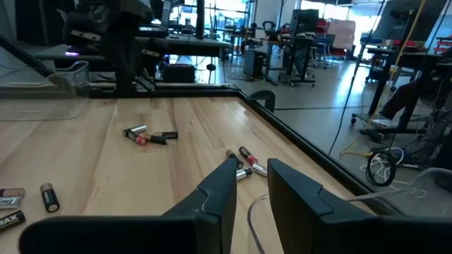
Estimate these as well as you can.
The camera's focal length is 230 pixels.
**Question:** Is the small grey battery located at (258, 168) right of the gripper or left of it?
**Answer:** right

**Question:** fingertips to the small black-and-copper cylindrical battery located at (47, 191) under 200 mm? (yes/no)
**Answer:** no

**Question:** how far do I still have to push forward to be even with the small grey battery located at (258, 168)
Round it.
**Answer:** 25 cm

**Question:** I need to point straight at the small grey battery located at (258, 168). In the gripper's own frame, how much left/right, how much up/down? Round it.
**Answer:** right 4 cm, then down 15 cm

